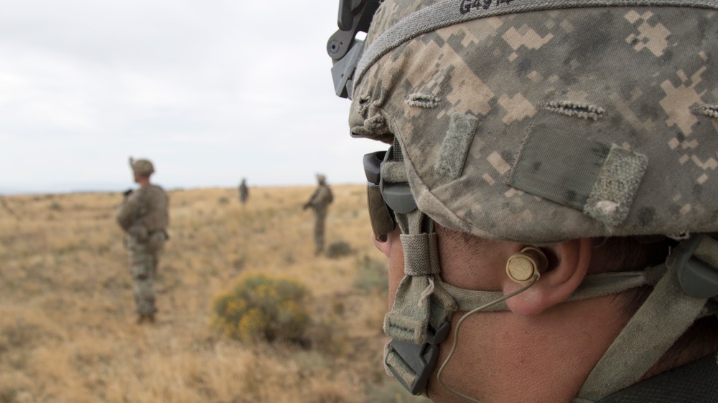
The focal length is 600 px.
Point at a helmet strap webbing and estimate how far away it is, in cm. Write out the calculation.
Location: (645, 337)
Edge pixels: (590, 400), (716, 251)
Apparent size = sqrt((716 - 590)**2 + (400 - 251)**2) = 195 px
Real size ~ 12.1 cm
Depth = focal length * real size / apparent size = 600 * 12.1 / 195 = 37.2 cm
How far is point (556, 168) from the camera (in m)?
0.344
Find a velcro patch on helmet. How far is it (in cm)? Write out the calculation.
Location: (578, 173)
Edge pixels: (516, 155), (637, 190)
Apparent size = sqrt((637 - 516)**2 + (190 - 155)**2) = 126 px
Real size ~ 7.1 cm
Depth = focal length * real size / apparent size = 600 * 7.1 / 126 = 33.8 cm
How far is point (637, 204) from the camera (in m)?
0.336
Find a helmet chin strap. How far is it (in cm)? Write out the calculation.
Location: (444, 300)
Edge pixels: (386, 315), (662, 265)
Apparent size = sqrt((662 - 386)**2 + (315 - 265)**2) = 280 px
Real size ~ 19.6 cm
Depth = focal length * real size / apparent size = 600 * 19.6 / 280 = 42.0 cm
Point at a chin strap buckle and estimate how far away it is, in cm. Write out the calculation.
Location: (416, 359)
Edge pixels: (398, 378), (448, 322)
Apparent size = sqrt((448 - 398)**2 + (378 - 322)**2) = 75 px
Real size ~ 5.6 cm
Depth = focal length * real size / apparent size = 600 * 5.6 / 75 = 44.8 cm
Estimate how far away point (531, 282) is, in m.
0.369
